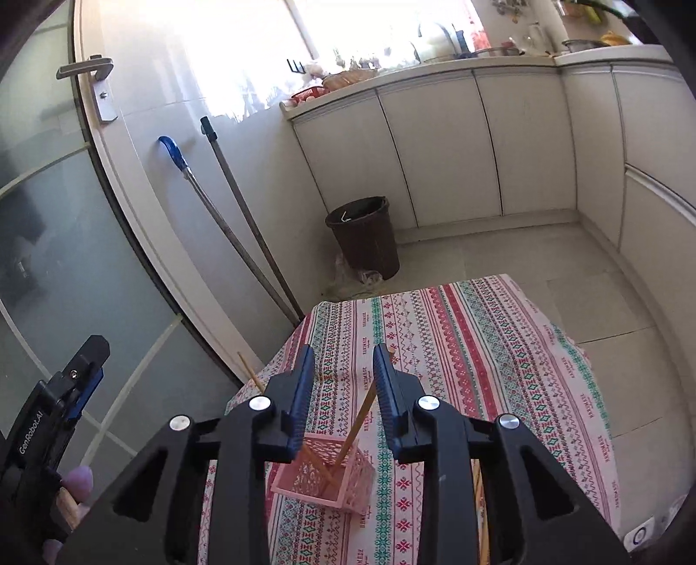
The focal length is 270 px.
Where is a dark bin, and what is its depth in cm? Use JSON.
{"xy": [361, 224], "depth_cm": 93.6}
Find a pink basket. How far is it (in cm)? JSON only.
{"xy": [298, 479], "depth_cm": 23.9}
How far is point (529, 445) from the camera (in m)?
0.05
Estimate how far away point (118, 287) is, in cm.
31.5
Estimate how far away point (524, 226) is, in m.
1.00
